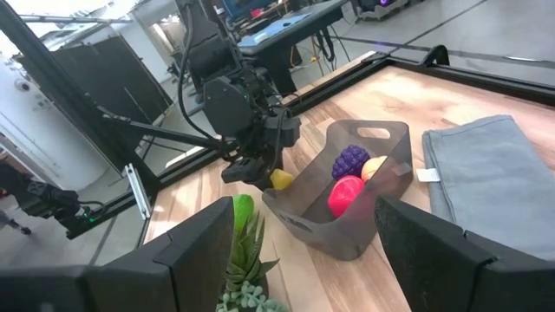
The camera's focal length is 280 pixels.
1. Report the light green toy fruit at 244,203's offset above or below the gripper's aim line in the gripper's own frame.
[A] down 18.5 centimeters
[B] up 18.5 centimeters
A
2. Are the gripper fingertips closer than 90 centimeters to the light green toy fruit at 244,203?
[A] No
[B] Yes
B
